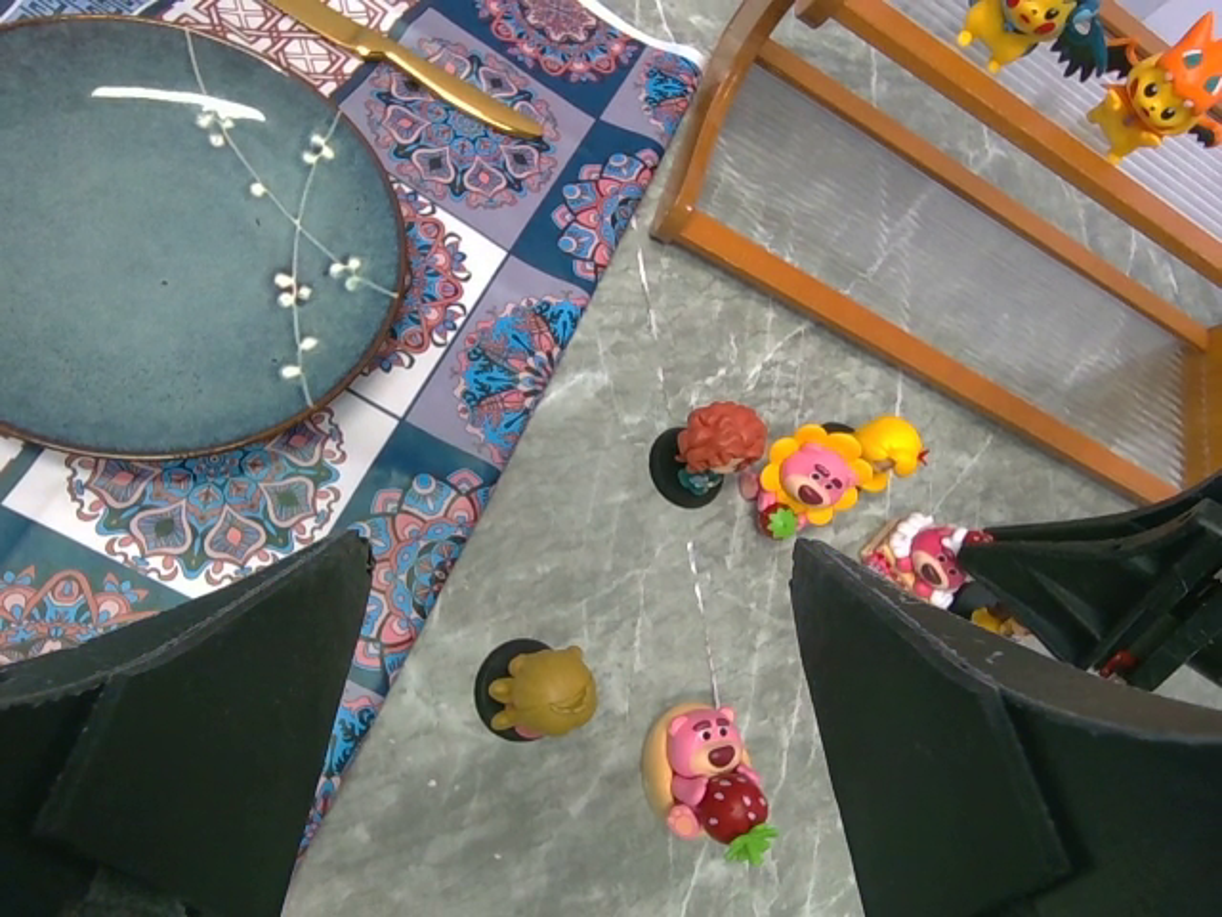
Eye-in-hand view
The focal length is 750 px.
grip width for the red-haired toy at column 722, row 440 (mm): 34
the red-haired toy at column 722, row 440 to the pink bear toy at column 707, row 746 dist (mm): 146
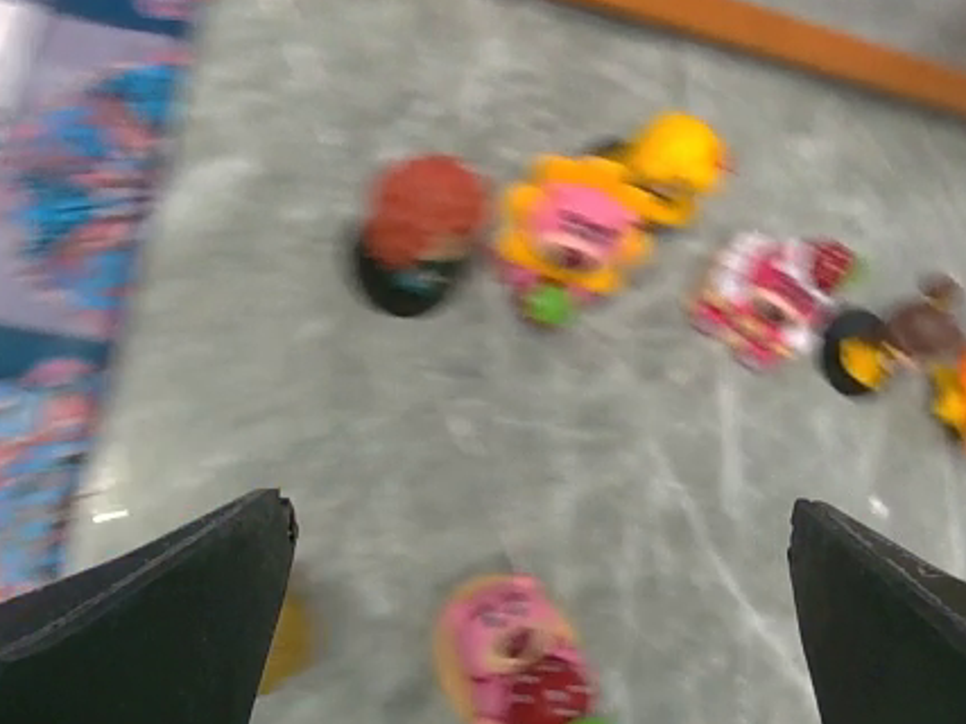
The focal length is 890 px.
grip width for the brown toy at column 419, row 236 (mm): 40
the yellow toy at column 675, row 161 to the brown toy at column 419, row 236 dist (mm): 105
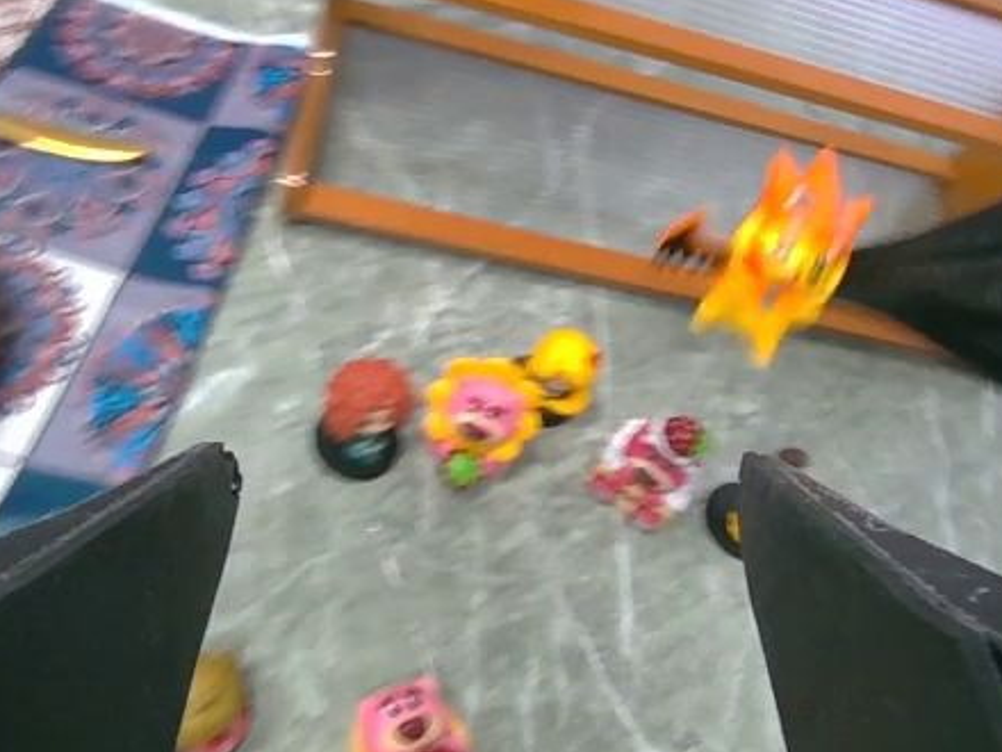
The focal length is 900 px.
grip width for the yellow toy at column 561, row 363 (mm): 36
